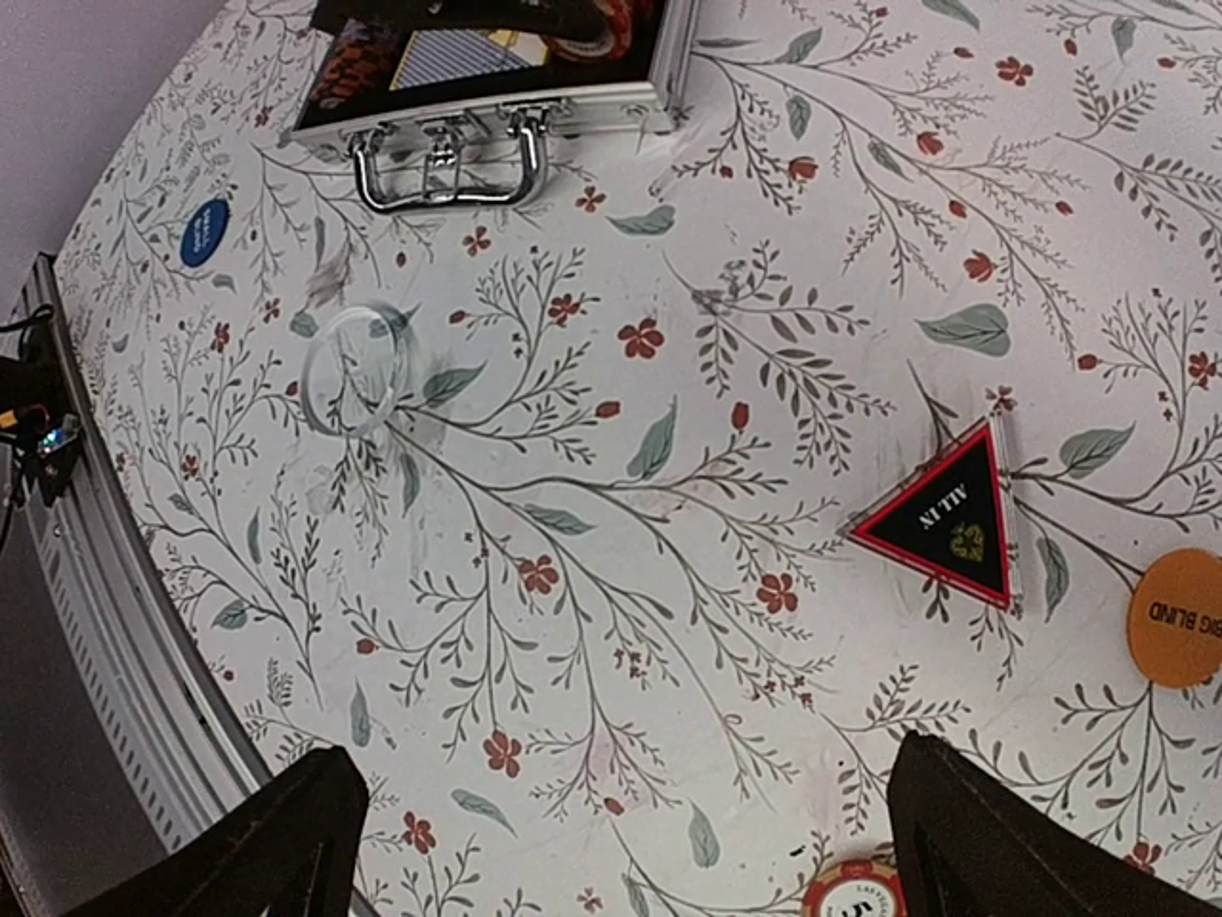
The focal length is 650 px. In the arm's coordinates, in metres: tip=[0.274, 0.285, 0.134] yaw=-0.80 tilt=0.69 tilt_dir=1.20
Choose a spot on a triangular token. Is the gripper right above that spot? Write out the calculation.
Triangular token: pixel (940, 524)
Spot straight below the gripper: (742, 669)
Gap right in the image ≈ 0.069 m
Gap up in the image ≈ 0.046 m
Image right, in the arm's axes = (cos(yaw), sin(yaw)) = (cos(-0.80), sin(-0.80)) = (0.697, -0.717)
Image up, in the arm's axes = (-sin(yaw), cos(yaw)) = (0.717, 0.697)
Move = gap right × image right + gap up × image up = 0.069 × (0.697, -0.717) + 0.046 × (0.717, 0.697) = (0.081, -0.017) m
Goal = tip + move = (0.274, 0.285) + (0.081, -0.017) = (0.355, 0.268) m
Length of the move = √(0.081² + (-0.017)²) = 0.083 m
Lined up (within 0.02 m)? 0.083 ≥ 0.02, so no
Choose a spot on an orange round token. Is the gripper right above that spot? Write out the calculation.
Orange round token: pixel (860, 887)
Spot straight below the gripper: (742, 669)
Gap right in the image ≈ 0.044 m
Gap up in the image ≈ -0.079 m
Image right, in the arm's axes = (cos(yaw), sin(yaw)) = (cos(-0.80), sin(-0.80)) = (0.697, -0.717)
Image up, in the arm's axes = (-sin(yaw), cos(yaw)) = (0.717, 0.697)
Move = gap right × image right + gap up × image up = 0.044 × (0.697, -0.717) + (-0.079) × (0.717, 0.697) = (-0.026, -0.087) m
Goal = tip + move = (0.274, 0.285) + (-0.026, -0.087) = (0.248, 0.198) m
Length of the move = √((-0.026)² + (-0.087)²) = 0.091 m
Lined up (within 0.02 m)? 0.091 ≥ 0.02, so no
